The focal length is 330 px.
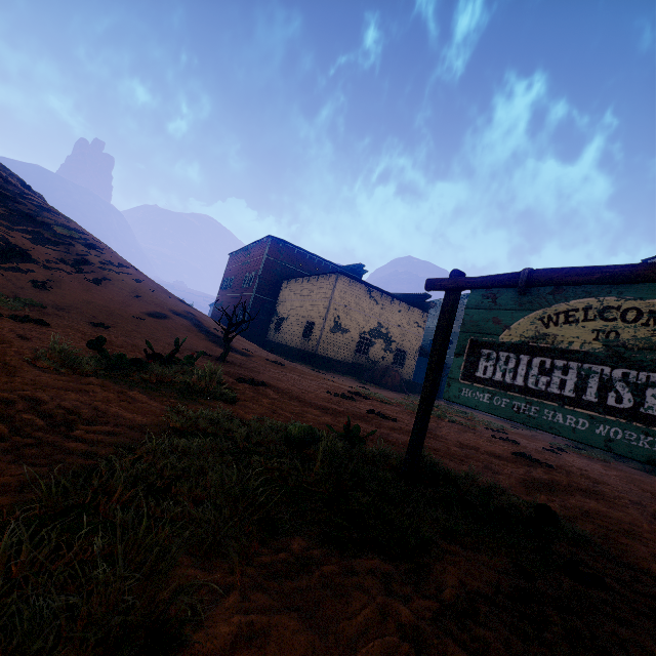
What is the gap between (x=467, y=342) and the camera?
3.16 m

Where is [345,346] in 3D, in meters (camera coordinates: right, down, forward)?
(1.36, 1.44, 24.84)

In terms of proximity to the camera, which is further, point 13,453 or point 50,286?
point 50,286

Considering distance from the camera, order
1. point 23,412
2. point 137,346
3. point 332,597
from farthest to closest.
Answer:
point 137,346, point 23,412, point 332,597

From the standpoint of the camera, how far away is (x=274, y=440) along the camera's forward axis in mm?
3352

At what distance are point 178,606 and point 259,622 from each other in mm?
297

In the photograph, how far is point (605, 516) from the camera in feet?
14.0

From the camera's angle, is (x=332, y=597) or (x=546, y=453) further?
(x=546, y=453)

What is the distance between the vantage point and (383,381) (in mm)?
23141

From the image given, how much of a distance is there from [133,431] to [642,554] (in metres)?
4.85

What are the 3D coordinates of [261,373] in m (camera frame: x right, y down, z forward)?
(-1.88, 1.30, 9.34)

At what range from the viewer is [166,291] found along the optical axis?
63.9 feet

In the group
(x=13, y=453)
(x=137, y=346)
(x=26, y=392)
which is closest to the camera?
(x=13, y=453)

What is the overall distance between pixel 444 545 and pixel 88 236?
76.8 feet

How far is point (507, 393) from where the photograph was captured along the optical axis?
8.93 feet

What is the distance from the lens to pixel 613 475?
859 cm

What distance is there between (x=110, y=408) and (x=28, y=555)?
2.05m

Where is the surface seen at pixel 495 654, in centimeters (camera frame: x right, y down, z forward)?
(69, 135, 136)

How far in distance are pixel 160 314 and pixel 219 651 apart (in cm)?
1535

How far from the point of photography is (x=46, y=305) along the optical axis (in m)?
10.0

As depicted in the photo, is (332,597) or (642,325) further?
(642,325)

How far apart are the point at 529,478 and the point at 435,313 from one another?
43.0 m

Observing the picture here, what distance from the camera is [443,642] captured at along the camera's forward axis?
132 cm
